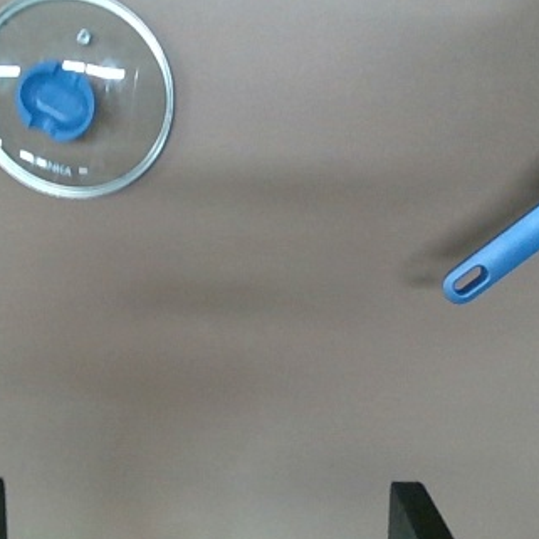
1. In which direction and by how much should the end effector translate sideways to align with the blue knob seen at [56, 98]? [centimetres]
13.1 left
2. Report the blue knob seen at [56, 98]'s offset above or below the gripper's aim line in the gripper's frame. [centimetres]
14.6 up
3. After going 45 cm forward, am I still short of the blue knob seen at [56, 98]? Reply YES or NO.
NO
